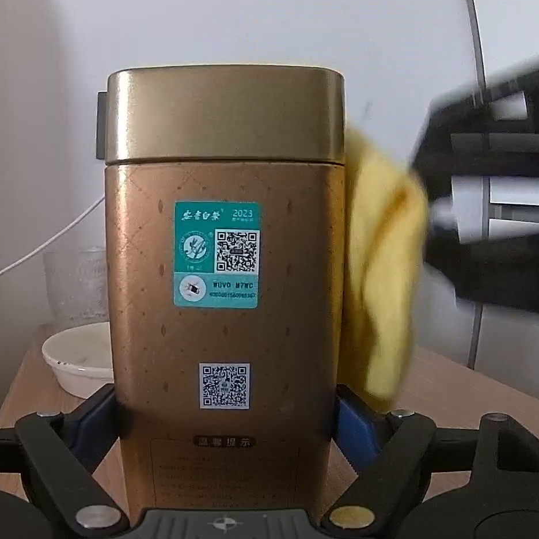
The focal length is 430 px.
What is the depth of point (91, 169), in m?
0.518
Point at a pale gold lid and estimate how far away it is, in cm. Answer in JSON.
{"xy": [235, 113], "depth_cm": 9.9}
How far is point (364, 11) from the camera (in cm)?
63.5
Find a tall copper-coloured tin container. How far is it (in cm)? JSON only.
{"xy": [225, 173], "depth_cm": 10.2}
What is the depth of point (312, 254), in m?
0.106
